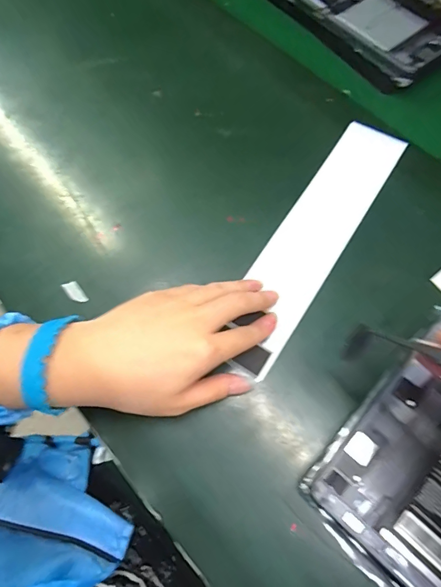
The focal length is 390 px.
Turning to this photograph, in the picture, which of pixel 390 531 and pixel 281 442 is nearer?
pixel 390 531

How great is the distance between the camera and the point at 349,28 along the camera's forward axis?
1.416 ft

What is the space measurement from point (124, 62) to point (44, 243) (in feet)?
0.759

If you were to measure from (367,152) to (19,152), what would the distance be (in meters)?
0.345

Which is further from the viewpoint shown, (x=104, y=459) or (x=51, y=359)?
(x=104, y=459)

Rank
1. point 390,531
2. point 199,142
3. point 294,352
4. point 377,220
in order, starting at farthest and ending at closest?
point 199,142 → point 377,220 → point 294,352 → point 390,531

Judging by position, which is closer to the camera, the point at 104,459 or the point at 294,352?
the point at 294,352

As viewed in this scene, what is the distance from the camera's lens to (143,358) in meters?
0.252

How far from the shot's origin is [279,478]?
0.279 meters

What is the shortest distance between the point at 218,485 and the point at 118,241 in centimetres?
22.1

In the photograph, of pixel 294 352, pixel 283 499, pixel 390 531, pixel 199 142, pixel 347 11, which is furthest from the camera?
pixel 347 11

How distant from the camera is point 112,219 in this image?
36.5 cm

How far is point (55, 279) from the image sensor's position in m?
0.342

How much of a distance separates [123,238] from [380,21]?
1.212 ft

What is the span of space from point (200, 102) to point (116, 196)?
141 mm

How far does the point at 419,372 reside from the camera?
275 millimetres

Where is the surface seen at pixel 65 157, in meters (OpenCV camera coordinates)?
(-0.155, -0.136, 0.390)

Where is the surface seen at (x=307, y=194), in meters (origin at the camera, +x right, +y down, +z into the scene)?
(0.082, -0.094, 0.370)

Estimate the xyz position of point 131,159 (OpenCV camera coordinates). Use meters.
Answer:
(-0.087, -0.132, 0.383)

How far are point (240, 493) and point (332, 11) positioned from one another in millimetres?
501

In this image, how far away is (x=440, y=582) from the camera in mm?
237

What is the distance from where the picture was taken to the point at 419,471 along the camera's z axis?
0.258 metres

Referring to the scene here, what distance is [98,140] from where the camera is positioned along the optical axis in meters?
0.392
